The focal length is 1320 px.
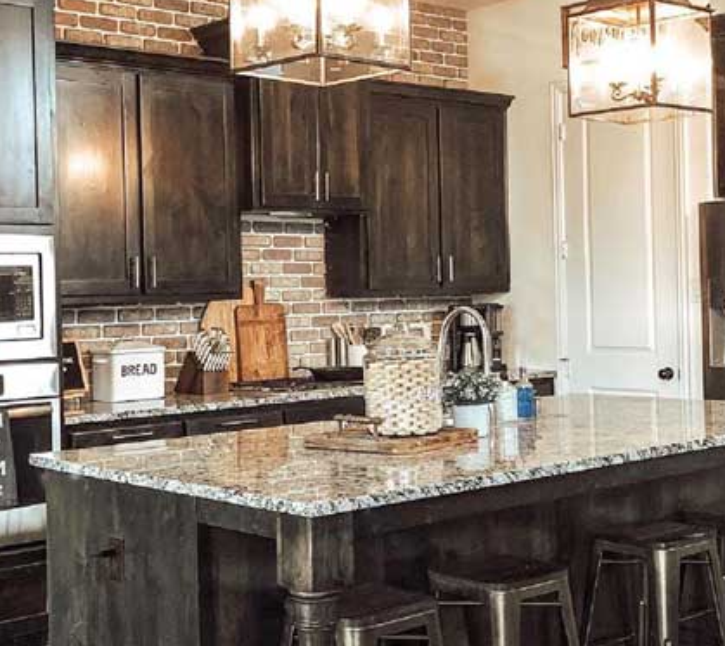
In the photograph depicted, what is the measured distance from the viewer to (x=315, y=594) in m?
3.00

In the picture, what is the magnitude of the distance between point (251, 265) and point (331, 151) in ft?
2.34

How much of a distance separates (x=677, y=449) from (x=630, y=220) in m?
3.14

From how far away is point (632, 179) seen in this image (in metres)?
6.74

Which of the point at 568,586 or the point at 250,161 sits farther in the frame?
the point at 250,161

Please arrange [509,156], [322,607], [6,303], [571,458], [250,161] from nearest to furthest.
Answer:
[322,607] → [571,458] → [6,303] → [250,161] → [509,156]

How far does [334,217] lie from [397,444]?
10.7 ft

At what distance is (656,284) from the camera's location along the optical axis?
6.64 metres

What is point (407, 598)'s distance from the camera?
3.34 m

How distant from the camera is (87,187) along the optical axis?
573 cm

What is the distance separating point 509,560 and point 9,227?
247cm

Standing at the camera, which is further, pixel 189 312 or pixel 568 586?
pixel 189 312

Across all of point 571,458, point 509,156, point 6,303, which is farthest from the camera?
point 509,156

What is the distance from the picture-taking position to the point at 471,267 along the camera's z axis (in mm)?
7237

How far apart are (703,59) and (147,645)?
94.9 inches

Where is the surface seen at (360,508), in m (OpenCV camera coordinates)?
(0.00, 0.42, 3.01)

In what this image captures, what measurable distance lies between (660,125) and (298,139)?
6.01ft

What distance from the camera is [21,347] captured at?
5134mm

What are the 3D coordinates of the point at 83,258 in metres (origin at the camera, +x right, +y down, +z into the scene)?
(-1.19, -0.28, 5.73)

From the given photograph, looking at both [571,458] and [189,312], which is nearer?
[571,458]

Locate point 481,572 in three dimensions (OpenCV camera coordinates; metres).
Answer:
(0.33, 0.68, 3.61)

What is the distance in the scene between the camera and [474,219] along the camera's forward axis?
727 centimetres

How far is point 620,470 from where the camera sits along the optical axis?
12.1 feet
